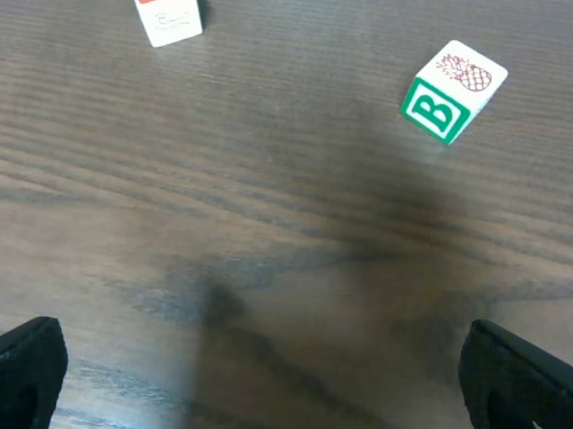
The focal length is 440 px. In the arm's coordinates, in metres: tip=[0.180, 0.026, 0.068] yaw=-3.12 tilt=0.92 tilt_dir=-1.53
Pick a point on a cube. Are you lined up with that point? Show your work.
Cube: at (461, 76)
Spot straight below the gripper: (259, 370)
Gap right in the image ≈ 0.091 m
Gap up in the image ≈ 0.119 m
Image right, in the arm's axes = (cos(yaw), sin(yaw)) = (cos(-3.12), sin(-3.12)) = (-1.000, -0.022)
Image up, in the arm's axes = (-sin(yaw), cos(yaw)) = (0.022, -1.000)
Move = gap right × image right + gap up × image up = 0.091 × (-1.000, -0.022) + 0.119 × (0.022, -1.000) = (-0.088, -0.121) m
Target = tip + move = (0.180, 0.026) + (-0.088, -0.121) = (0.092, -0.095) m
Length of the move = √((-0.088)² + (-0.121)²) = 0.150 m
Lined up (within 0.02 m)? 0.150 ≥ 0.02, so no
